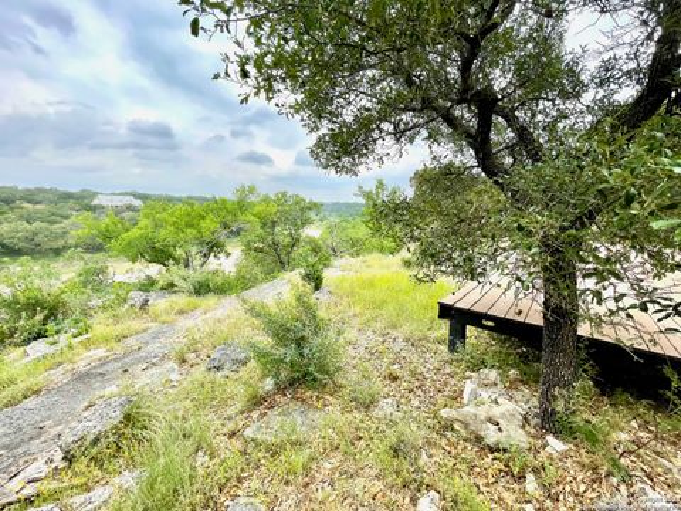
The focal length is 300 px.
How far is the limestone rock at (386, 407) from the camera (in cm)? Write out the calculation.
Edges: (372, 413), (400, 414)
True size ≈ 24.3 cm
Size in pixels = sqrt((400 - 372)^2 + (414 - 413)^2) = 28 px
Distance from the camera = focal length * true size / size in pixels = 300 * 24.3 / 28 = 260.4 cm
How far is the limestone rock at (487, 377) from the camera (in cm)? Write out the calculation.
Edges: (472, 377), (500, 377)
True size ≈ 28.2 cm
Size in pixels = 500 - 472 = 28 px
Distance from the camera = focal length * true size / size in pixels = 300 * 28.2 / 28 = 302.1 cm
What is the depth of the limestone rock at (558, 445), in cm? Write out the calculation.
Edges: (545, 436), (567, 449)
True size ≈ 17.9 cm
Size in pixels = sqrt((567 - 545)^2 + (449 - 436)^2) = 26 px
Distance from the camera = focal length * true size / size in pixels = 300 * 17.9 / 26 = 206.5 cm
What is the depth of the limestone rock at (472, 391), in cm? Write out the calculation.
Edges: (469, 380), (469, 404)
True size ≈ 20.6 cm
Size in pixels = 404 - 380 = 24 px
Distance from the camera = focal length * true size / size in pixels = 300 * 20.6 / 24 = 257.5 cm
